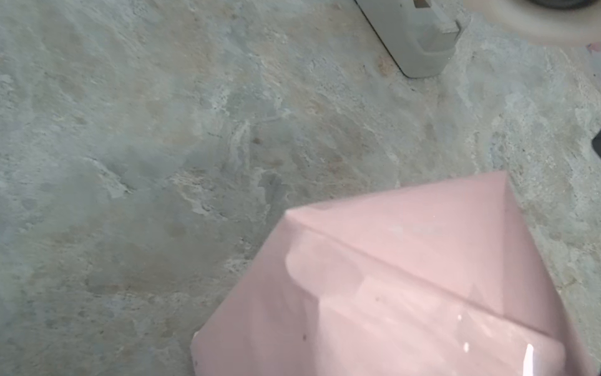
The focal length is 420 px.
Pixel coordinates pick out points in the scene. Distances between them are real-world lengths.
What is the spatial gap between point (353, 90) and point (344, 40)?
0.048m

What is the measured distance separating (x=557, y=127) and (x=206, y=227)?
372mm

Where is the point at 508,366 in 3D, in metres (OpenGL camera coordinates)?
(0.050, -0.040, -0.092)

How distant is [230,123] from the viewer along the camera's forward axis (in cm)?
26.6

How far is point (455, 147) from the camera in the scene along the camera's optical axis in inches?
13.07

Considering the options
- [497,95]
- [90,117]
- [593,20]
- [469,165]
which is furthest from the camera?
[497,95]

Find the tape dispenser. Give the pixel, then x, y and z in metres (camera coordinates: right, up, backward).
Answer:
(400,4), at (0.083, 0.137, -0.334)

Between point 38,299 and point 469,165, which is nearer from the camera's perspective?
point 38,299

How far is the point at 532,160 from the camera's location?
1.195 feet

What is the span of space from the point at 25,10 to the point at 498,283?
26.9cm

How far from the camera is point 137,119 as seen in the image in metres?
0.247

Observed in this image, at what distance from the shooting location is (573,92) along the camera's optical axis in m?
0.455

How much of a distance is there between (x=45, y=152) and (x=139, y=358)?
0.333 ft

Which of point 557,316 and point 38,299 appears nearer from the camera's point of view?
point 557,316

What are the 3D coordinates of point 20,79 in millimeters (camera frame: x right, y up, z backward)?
(-133, 49, -236)

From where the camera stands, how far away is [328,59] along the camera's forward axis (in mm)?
323

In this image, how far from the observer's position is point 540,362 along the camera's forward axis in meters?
0.095

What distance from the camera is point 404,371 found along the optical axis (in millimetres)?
85
